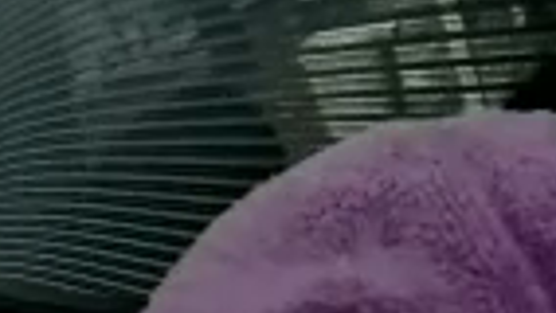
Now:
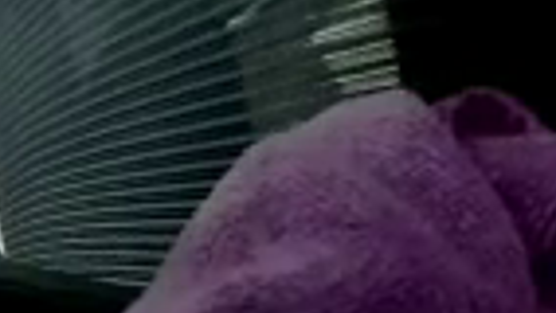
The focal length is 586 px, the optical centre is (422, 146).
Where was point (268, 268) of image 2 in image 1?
moved
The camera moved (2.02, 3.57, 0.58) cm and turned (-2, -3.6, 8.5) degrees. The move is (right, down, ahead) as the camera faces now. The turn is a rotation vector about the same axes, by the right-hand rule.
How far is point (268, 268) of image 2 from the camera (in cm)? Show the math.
Same point in image 1: it moved, so can't triangulate
Depth ~ 7.2 cm
